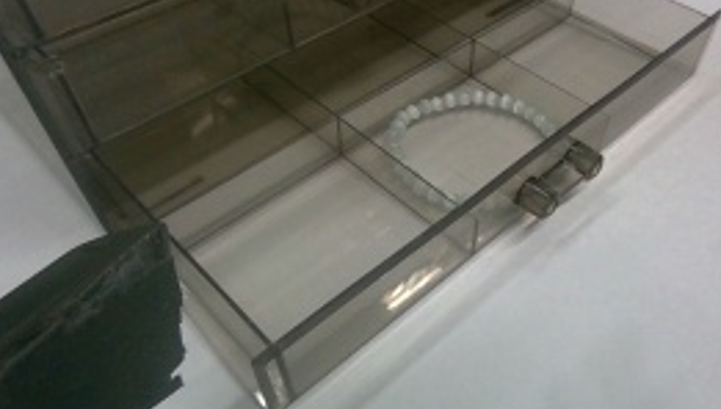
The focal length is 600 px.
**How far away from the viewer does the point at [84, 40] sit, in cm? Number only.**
16.5

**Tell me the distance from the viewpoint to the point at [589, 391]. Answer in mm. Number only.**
158

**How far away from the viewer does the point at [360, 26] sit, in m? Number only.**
0.288

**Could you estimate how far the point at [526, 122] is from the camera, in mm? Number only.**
237

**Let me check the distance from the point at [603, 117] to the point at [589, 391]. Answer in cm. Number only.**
9.6

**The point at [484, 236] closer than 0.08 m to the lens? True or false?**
False

